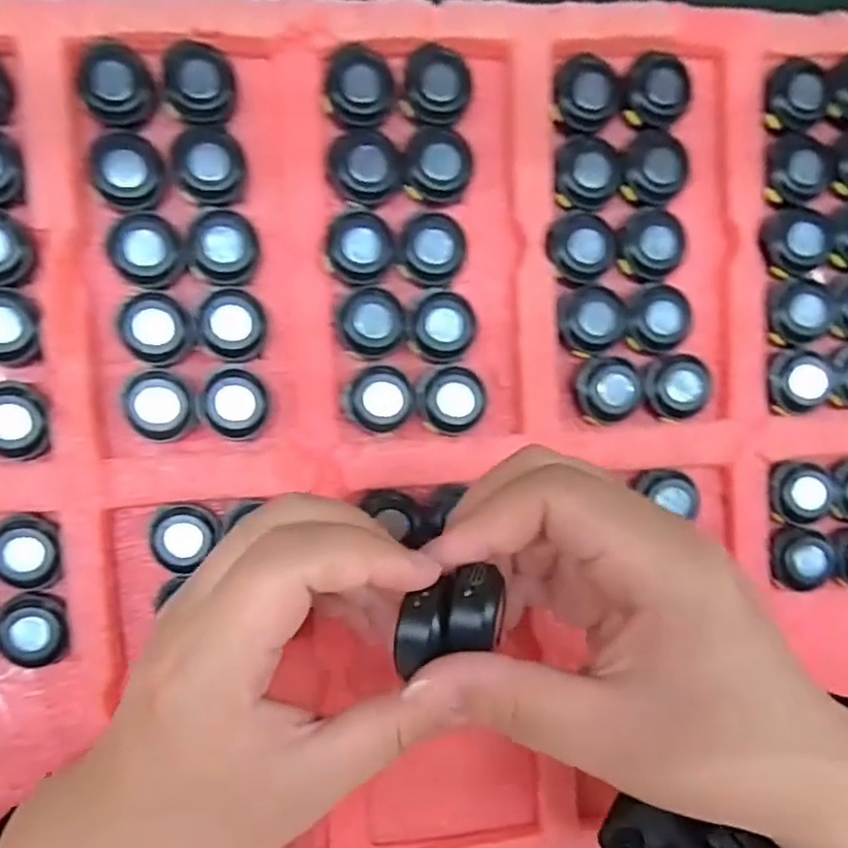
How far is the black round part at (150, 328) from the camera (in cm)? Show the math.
Endpoints: (118, 329), (190, 329)
Physical size ≈ 2.9 cm
Size in the image = 190 - 118 = 72 px
Focal length ≈ 680 px
Depth = focal length * physical size / size in the image = 680 * 2.9 / 72 = 27.4 cm
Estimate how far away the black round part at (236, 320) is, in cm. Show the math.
Endpoints: (232, 289), (232, 359)
Physical size ≈ 2.9 cm
Size in the image = 359 - 289 = 70 px
Depth = focal length * physical size / size in the image = 680 * 2.9 / 70 = 28.2 cm
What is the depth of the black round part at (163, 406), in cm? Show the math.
Endpoints: (122, 406), (193, 406)
Physical size ≈ 2.9 cm
Size in the image = 193 - 122 = 71 px
Depth = focal length * physical size / size in the image = 680 * 2.9 / 71 = 27.8 cm
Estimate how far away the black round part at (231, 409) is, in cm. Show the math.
Endpoints: (236, 369), (236, 439)
Physical size ≈ 2.9 cm
Size in the image = 439 - 369 = 70 px
Depth = focal length * physical size / size in the image = 680 * 2.9 / 70 = 28.2 cm
